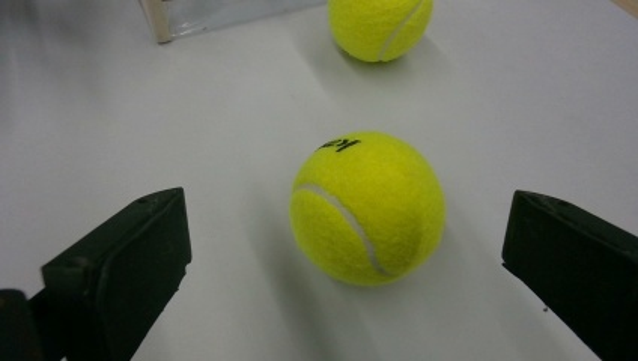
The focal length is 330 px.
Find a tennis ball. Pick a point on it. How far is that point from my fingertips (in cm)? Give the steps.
Where the fingertips would meet: pixel (344, 199), depth ~ 11.2 cm
Tennis ball: pixel (369, 203), depth ~ 11.4 cm
Ahead = object depth - fingertip depth = 11.4 - 11.2 = 0.2 cm
Right of the fingertips ~ 0.9 cm
Down from the fingertips ~ 0.2 cm
Straight-line distance = sqrt(ahead**2 + right**2 + down**2) = sqrt(0.2**2 + 0.9**2 + 0.2**2) = 0.9 cm
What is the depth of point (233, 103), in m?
0.212
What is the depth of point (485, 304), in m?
0.162
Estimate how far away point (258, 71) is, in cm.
22.6
